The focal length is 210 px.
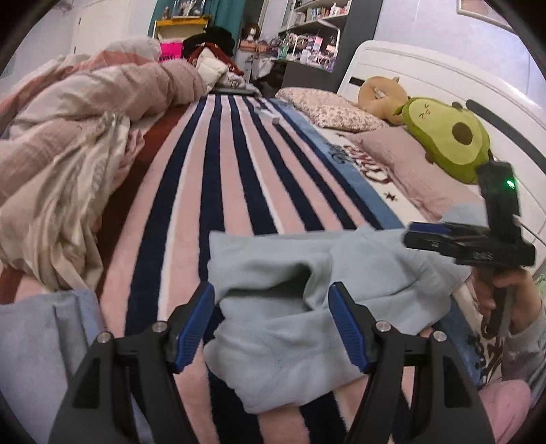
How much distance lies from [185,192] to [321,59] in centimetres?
176.2

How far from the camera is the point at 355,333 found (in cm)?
7.4

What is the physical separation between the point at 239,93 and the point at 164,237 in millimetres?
1702

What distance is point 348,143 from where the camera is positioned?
63.8cm

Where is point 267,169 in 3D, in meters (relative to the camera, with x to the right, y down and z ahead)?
(-0.007, -0.115, 0.396)

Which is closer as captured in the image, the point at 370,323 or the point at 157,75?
the point at 370,323

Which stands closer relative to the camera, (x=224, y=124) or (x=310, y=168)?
(x=310, y=168)

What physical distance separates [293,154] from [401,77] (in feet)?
2.934

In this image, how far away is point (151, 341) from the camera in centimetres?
6.0

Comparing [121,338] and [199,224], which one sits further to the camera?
[199,224]

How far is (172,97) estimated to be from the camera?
1.834 ft

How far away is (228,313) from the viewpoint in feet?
0.501

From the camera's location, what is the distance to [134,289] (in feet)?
0.545

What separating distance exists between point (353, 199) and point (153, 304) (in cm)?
36.8

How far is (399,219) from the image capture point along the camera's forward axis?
36.5 cm

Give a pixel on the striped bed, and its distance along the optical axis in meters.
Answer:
[239,171], 0.373 meters

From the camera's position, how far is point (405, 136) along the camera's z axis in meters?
0.565

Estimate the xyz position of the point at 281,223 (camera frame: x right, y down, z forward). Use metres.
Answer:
(0.014, -0.008, 0.285)
